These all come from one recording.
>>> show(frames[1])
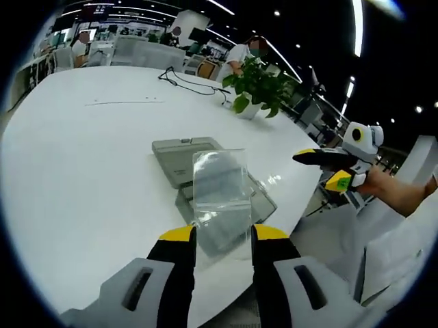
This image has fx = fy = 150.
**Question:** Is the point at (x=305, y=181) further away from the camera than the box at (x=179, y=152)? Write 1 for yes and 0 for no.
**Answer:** 1

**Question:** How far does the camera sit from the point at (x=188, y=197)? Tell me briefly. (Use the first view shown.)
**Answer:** Depth: 246 millimetres.

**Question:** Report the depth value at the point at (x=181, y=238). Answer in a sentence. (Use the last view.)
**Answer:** Its depth is about 83 millimetres.

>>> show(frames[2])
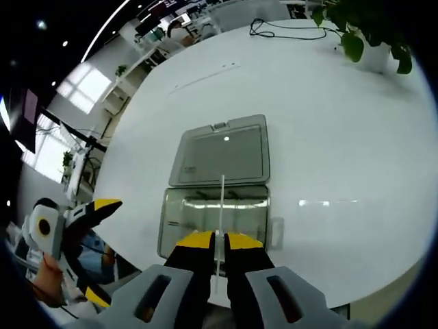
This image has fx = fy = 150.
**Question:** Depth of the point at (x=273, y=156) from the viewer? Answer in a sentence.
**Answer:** The point at (x=273, y=156) sits about 219 millimetres away.

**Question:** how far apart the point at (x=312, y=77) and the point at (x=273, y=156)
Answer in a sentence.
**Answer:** It comes to 231 millimetres.

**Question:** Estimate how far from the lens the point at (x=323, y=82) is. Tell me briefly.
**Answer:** Depth: 219 millimetres.

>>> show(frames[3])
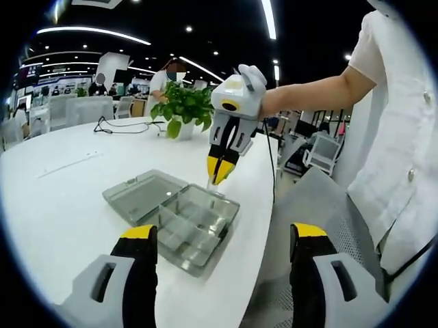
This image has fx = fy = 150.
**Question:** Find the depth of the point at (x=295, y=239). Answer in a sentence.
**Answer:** Its depth is about 81 millimetres.

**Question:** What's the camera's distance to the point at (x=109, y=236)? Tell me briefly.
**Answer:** 165 millimetres or so.

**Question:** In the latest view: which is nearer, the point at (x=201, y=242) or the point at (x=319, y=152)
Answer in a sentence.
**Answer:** The point at (x=201, y=242) is closest.

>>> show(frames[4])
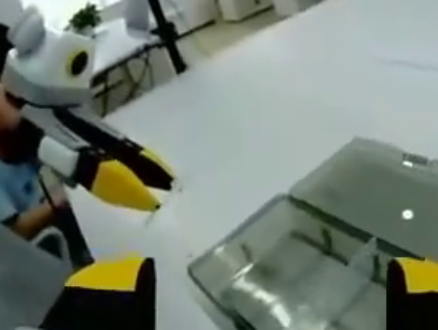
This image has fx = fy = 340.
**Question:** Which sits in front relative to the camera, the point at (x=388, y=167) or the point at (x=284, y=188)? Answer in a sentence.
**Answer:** The point at (x=388, y=167) sits closer.

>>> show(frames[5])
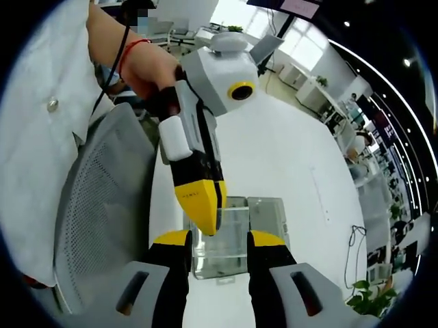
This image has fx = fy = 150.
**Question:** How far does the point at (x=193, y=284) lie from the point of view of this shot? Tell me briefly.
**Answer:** Approximately 214 millimetres.

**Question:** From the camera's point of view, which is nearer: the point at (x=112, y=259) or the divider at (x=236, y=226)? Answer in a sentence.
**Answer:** The divider at (x=236, y=226) is nearer.

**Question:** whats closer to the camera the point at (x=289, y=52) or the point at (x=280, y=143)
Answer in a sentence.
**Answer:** The point at (x=280, y=143) is closer.

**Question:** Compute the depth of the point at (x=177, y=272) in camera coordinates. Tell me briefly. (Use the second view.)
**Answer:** 53 millimetres, roughly.

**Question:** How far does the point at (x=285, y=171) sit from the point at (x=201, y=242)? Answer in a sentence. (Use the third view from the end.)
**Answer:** I'd say 3050 millimetres.

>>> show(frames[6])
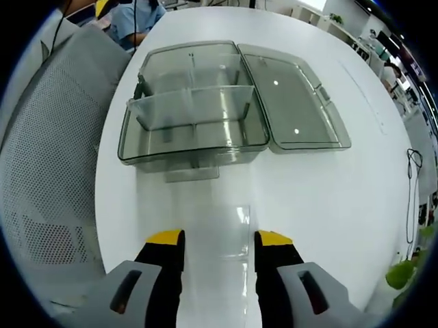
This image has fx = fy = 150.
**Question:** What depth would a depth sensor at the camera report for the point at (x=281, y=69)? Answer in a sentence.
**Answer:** It's about 152 millimetres away.

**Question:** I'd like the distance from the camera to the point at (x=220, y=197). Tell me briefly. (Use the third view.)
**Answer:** Looks like 293 millimetres.

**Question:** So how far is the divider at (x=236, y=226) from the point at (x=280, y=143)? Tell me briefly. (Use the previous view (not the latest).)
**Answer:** Best guess: 491 millimetres.

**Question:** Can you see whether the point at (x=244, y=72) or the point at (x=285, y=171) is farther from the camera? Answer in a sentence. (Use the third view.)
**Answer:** That would be the point at (x=285, y=171).

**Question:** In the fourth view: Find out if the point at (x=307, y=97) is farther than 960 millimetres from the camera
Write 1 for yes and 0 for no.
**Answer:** 0

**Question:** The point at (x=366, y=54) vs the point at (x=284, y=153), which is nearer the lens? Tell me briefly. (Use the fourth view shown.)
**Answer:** Looks like the point at (x=284, y=153).

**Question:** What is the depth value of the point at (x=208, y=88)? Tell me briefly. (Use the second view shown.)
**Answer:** 376 millimetres.

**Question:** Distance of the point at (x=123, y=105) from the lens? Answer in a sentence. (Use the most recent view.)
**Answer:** The depth is 163 millimetres.

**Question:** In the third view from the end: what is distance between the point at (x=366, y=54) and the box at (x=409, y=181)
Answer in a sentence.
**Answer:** The distance is about 418 millimetres.

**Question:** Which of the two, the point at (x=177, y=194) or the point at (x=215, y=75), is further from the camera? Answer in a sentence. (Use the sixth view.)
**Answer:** The point at (x=215, y=75) is deeper.

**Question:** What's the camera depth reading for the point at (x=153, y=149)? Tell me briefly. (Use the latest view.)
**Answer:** Roughly 142 millimetres from the viewpoint.

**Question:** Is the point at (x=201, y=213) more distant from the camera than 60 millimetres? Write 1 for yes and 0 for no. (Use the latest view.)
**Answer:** 1

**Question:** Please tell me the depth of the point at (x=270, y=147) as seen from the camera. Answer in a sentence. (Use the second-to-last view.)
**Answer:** It's roughly 489 millimetres from the lens.

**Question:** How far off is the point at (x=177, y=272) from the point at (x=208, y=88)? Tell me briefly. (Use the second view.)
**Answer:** Estimated: 428 millimetres.

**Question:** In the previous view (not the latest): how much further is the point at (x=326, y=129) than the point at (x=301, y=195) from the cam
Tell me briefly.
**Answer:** Roughly 501 millimetres.

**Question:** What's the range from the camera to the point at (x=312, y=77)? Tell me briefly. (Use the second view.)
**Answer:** 236 millimetres, roughly.

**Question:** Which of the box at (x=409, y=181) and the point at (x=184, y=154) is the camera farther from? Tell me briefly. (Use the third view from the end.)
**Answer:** The point at (x=184, y=154).

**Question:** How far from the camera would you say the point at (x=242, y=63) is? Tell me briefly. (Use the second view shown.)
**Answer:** Depth: 367 millimetres.

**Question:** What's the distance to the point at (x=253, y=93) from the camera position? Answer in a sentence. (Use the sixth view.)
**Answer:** That's 117 millimetres.

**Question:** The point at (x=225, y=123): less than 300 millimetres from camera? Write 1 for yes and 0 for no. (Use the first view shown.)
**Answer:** 0

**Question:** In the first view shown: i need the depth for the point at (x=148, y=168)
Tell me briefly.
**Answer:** 254 millimetres, roughly.

